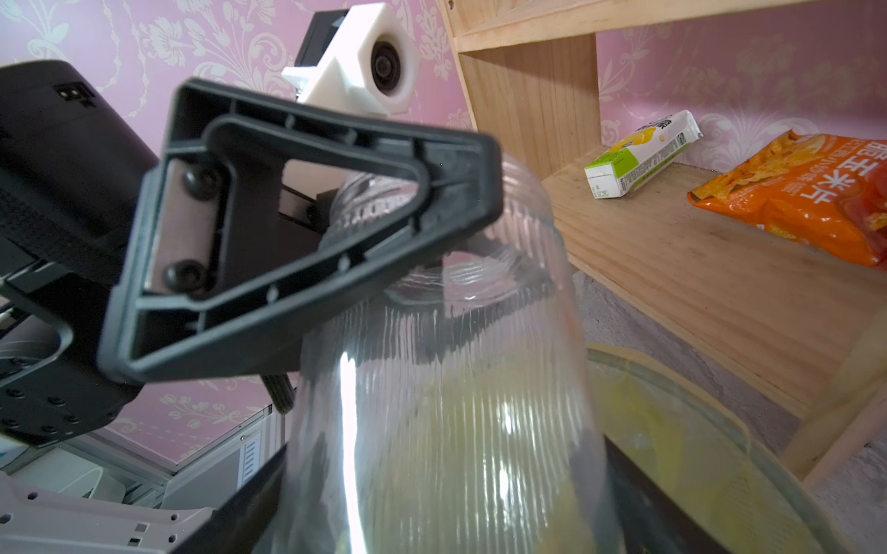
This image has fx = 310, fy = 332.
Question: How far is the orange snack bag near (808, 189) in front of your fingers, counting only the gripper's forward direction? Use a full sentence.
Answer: Only counting the approach direction, the orange snack bag near (808, 189) is forward of the fingertip plane by 0.188 meters.

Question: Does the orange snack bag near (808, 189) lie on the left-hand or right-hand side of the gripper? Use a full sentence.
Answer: Horizontally, the orange snack bag near (808, 189) is offset from the gripper to the right.

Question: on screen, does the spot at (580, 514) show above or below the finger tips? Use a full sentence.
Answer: In the photo, the spot at (580, 514) is below the finger tips.

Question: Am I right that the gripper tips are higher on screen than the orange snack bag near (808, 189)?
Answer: No.

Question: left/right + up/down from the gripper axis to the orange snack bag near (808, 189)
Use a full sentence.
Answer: The in-plane displacement from the gripper axis to the orange snack bag near (808, 189) amounts to 0.288 meters right and 0.032 meters up.

